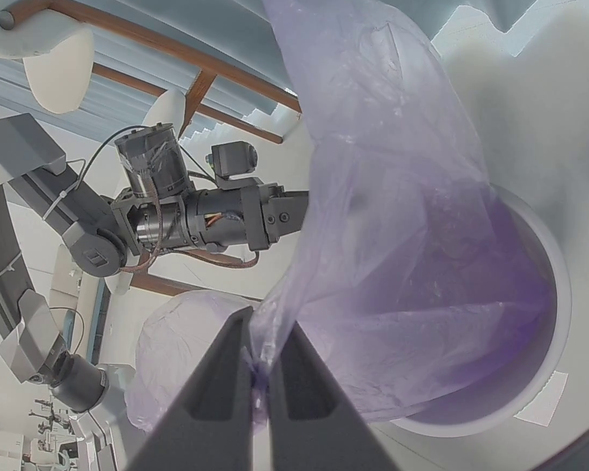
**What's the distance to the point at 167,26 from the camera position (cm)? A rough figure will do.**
About 53 centimeters.

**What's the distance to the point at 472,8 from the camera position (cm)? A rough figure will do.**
About 40 centimeters.

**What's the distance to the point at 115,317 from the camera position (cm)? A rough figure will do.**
About 339 centimeters.

